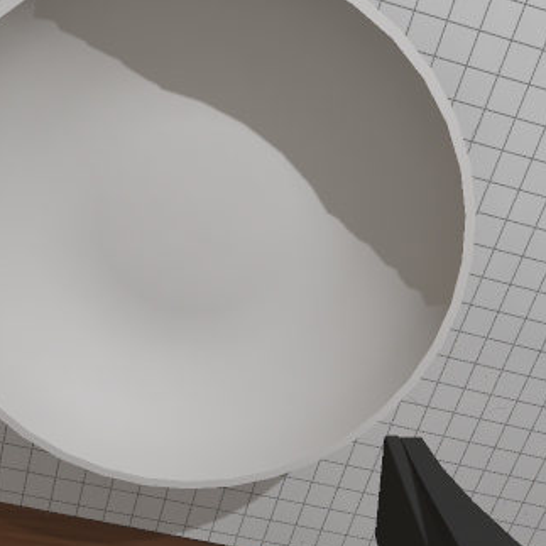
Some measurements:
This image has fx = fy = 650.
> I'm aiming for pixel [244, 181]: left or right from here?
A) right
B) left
A) right
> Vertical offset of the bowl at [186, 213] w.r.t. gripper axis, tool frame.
0.4 cm up.
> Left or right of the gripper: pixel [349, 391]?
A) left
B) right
B) right
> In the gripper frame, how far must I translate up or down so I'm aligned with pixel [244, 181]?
1.5 cm up.
